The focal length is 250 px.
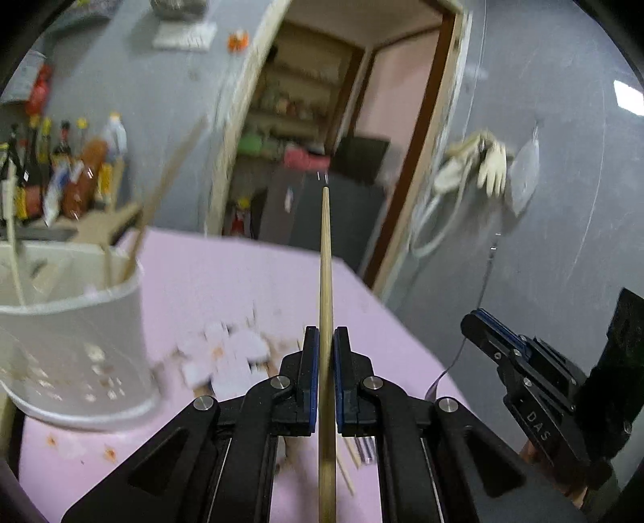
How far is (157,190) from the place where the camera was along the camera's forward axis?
547mm

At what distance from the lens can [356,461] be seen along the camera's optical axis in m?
0.163

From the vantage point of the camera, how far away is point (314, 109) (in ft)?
5.605

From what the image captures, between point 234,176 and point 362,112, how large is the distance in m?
1.106

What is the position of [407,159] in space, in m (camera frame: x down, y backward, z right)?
(-0.468, -0.919, 0.351)

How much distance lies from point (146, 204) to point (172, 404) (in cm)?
62.0

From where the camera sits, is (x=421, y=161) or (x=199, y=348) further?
(x=421, y=161)

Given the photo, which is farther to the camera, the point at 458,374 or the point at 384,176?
the point at 384,176

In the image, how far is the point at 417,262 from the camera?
1.013 m

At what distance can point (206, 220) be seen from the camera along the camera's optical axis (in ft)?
2.162

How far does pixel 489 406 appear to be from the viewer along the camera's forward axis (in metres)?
0.619

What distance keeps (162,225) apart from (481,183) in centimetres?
98.0

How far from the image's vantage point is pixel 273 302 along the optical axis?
0.341 meters

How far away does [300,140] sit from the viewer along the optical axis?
1788 mm

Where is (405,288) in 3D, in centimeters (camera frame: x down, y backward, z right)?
(7.5, -107.2, 37.2)

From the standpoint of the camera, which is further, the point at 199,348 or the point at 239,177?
the point at 239,177

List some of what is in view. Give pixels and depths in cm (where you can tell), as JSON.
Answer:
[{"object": "white perforated utensil holder", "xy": [77, 342]}, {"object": "long wooden chopstick", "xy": [325, 258]}, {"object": "pink flowered tablecloth", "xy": [226, 282], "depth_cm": 34.8}]

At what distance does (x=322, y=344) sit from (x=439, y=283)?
930 millimetres
